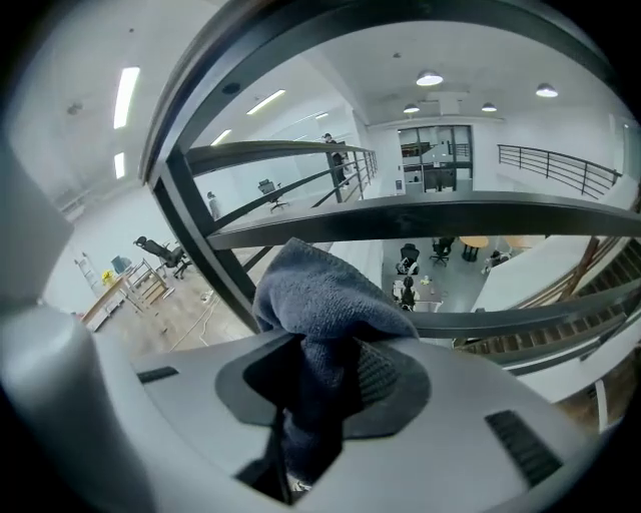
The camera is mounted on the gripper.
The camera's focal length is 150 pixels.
Question: How far off is point column 201, row 269 from whoever took this picture? I need it in m.
Answer: about 0.39 metres

Question: How far off is point column 444, row 264 from whoever took this picture? I need it in m.
Answer: about 4.41 metres

Question: How far off is point column 206, row 302 from whoever took this picture? I need it in m.
Answer: about 1.51 metres

Question: How far off is point column 183, row 257 from whoever took this picture? I need it in m.
Answer: about 2.63 metres

Question: How far off is point column 232, row 160 from whoever took this picture? I need it in m.
Answer: about 0.46 metres

Question: How far off is point column 239, row 158 from whoever took this picture? I need it in m.
Answer: about 0.48 metres

Question: Measure the straight-line distance from point column 444, row 264 to point column 201, row 269. I need it in m.
Answer: about 6.15 metres

Question: What's the distance to point column 408, row 177 from the camera position? I need it in m.
Answer: about 6.73 metres

